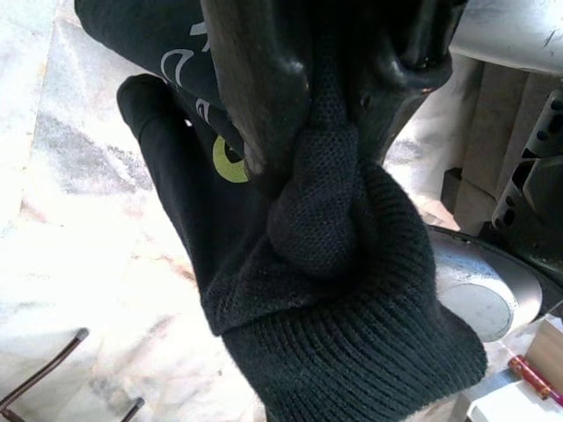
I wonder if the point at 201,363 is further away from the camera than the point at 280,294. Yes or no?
Yes.

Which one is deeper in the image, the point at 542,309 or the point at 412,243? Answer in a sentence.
Measured from the camera, the farther of the point at 412,243 and the point at 542,309 is the point at 542,309.

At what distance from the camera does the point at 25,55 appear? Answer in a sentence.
In camera coordinates, the point at 25,55 has a depth of 23.3 inches.

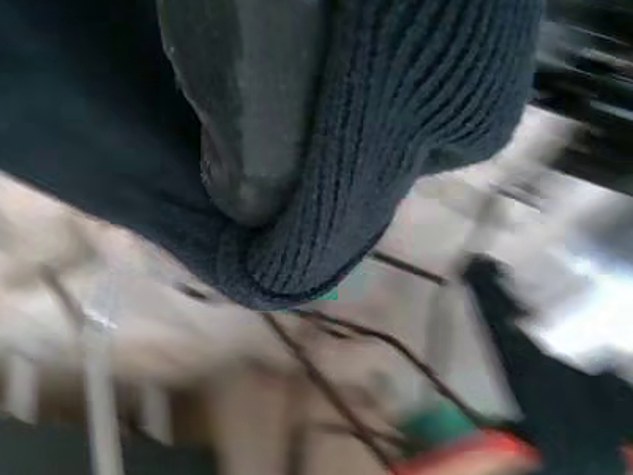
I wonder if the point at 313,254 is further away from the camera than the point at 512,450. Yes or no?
No.

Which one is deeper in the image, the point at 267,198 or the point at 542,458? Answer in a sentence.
Measured from the camera, the farther of the point at 542,458 and the point at 267,198 is the point at 542,458.

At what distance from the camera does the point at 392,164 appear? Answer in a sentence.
In camera coordinates, the point at 392,164 has a depth of 2.7 inches.

